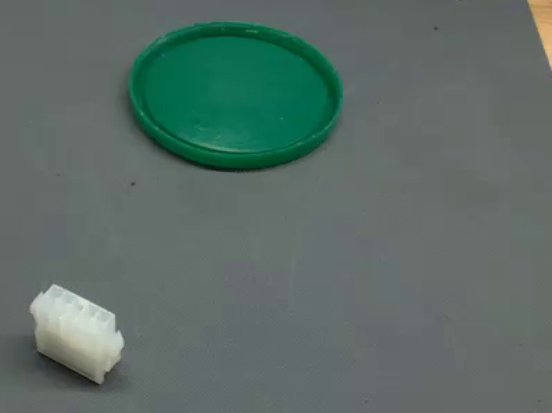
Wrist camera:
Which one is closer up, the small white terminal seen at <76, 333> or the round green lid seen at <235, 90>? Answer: small white terminal
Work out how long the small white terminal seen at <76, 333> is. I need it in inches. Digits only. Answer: 1.3
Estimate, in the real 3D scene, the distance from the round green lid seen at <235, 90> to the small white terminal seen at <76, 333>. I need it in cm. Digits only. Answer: 14.2
